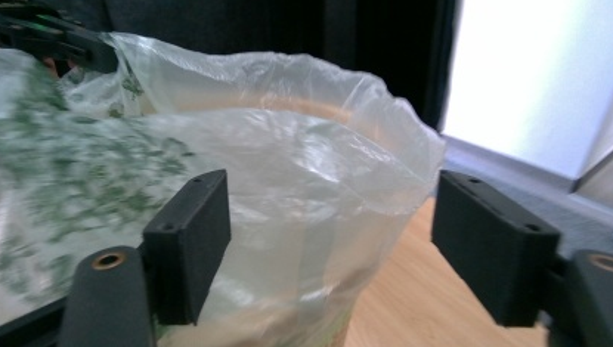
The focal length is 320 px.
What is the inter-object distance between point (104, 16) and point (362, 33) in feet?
3.408

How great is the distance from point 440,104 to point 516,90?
1.131 feet

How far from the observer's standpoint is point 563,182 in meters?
1.510

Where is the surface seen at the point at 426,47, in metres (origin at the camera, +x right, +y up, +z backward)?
(0.511, 0.536, -1.368)

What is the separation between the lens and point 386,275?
442 millimetres

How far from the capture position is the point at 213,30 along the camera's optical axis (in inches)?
46.84

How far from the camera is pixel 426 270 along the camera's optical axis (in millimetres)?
441

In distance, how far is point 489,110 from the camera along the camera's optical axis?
5.464 ft

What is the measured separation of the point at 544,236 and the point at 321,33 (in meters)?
1.556

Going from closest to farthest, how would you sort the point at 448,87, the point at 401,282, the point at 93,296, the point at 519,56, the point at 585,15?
the point at 93,296 < the point at 401,282 < the point at 585,15 < the point at 519,56 < the point at 448,87

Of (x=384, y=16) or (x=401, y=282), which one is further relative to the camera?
(x=384, y=16)

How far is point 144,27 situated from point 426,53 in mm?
1106

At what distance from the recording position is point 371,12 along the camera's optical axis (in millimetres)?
1431

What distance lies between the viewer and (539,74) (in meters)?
1.432

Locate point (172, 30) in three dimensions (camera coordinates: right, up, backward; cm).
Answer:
(-46.9, 50.1, -111.0)

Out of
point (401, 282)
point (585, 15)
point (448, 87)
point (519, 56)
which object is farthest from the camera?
point (448, 87)

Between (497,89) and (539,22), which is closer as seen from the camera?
(539,22)

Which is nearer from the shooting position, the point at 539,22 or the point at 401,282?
the point at 401,282

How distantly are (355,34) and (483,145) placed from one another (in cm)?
93.5

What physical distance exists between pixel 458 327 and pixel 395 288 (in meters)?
0.083

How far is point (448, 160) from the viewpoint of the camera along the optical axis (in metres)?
1.837

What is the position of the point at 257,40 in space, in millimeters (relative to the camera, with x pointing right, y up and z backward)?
(-200, 546, -1312)

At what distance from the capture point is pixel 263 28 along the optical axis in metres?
1.305
